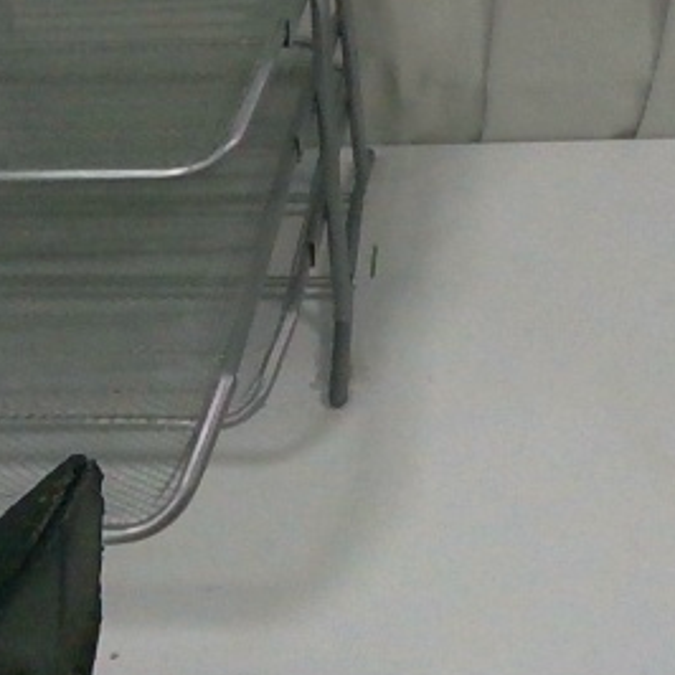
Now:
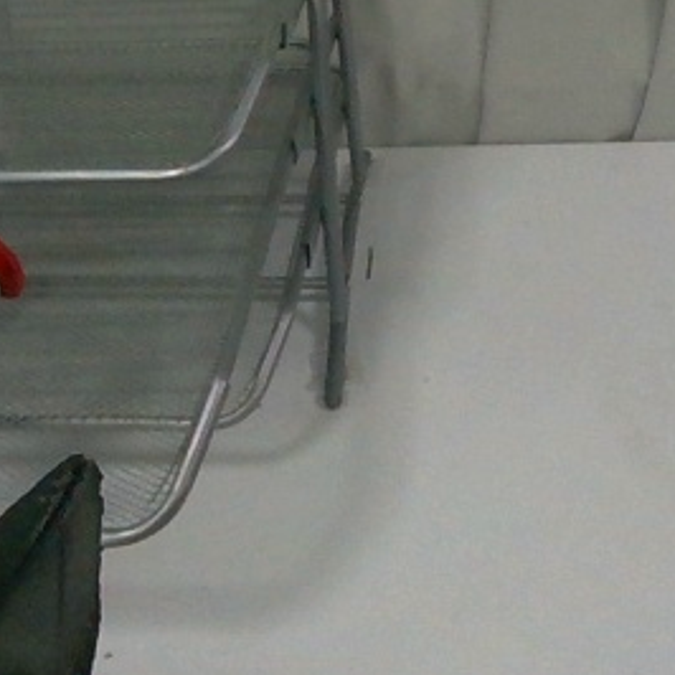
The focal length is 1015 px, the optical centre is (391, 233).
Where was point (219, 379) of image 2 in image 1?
[224, 378]
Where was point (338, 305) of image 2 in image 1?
[343, 304]
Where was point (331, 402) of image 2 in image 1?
[335, 400]
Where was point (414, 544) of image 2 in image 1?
[419, 543]
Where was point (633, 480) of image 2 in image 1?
[638, 479]
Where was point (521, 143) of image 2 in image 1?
[524, 141]
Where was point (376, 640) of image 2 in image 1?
[382, 640]
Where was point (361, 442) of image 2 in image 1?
[366, 441]
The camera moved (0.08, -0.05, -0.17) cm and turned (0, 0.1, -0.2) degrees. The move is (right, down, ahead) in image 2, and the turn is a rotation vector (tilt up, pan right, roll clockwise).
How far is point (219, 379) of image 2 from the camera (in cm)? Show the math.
In image 1: (224, 378)
Lens distortion: small
Without the rotation = (224, 378) rotated by (0, -0.1, 0.2) degrees = (222, 377)
Parallax in x = 222 - 219 = 3 px, too small to triangulate
Depth by eye ≈ 35.8 cm
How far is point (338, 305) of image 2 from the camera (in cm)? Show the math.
In image 1: (343, 304)
Lens distortion: small
Without the rotation = (343, 304) rotated by (0, -0.1, 0.2) degrees = (341, 304)
Parallax in x = 341 - 338 = 3 px, too small to triangulate
Depth by eye ≈ 54.3 cm
